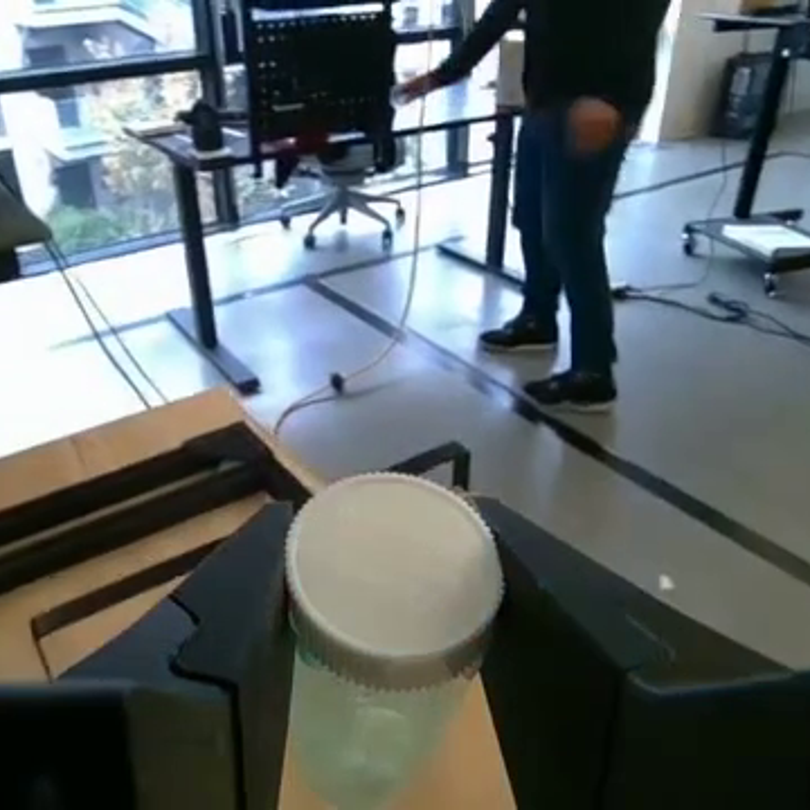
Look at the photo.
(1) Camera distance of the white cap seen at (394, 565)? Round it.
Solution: It's about 0.08 m away.
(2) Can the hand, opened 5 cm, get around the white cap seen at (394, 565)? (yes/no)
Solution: yes
